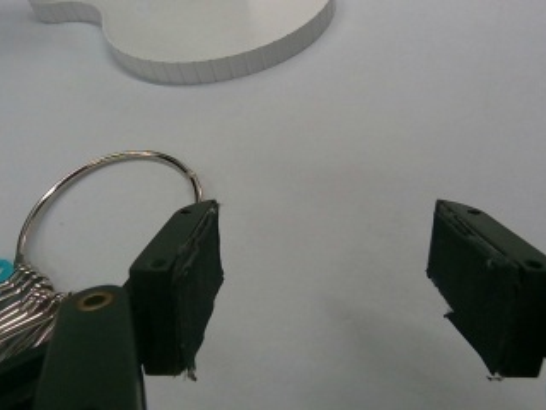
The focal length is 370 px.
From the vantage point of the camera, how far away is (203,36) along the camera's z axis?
0.795 ft

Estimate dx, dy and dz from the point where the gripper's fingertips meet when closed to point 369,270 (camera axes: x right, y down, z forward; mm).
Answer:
(24, 20, 38)

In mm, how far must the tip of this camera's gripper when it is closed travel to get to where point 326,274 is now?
46

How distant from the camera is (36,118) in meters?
0.24

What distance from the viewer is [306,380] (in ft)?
0.43

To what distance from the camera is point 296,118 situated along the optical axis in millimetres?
205

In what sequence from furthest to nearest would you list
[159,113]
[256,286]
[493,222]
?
[159,113] → [256,286] → [493,222]

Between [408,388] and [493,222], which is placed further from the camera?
[408,388]

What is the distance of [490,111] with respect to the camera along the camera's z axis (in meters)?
0.19

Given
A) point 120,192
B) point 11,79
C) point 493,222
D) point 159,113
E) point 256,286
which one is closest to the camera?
point 493,222

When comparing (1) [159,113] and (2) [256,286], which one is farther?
(1) [159,113]

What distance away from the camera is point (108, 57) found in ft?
0.89

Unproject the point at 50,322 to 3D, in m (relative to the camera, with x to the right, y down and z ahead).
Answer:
(-0.087, 0.046, 0.150)

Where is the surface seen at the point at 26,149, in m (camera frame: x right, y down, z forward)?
(-0.144, -0.032, 0.224)

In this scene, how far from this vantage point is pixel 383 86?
211 millimetres

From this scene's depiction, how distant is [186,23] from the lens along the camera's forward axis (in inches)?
10.09

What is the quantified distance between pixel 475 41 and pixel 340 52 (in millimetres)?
83

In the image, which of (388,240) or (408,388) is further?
(388,240)

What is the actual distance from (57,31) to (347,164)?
0.27m

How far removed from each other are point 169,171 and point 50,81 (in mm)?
137

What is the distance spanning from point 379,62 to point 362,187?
0.10 metres

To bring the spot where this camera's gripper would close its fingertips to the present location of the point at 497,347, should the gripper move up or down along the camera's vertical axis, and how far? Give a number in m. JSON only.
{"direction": "down", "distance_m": 0.022}

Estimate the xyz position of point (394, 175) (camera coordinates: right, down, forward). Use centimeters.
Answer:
(5.8, -1.4, 17.4)

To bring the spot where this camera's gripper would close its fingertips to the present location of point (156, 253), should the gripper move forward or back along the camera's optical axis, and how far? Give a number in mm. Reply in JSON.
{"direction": "back", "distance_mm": 37}

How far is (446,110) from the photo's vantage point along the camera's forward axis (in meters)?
0.19

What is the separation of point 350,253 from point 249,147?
0.263 feet

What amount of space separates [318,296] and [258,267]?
0.03m
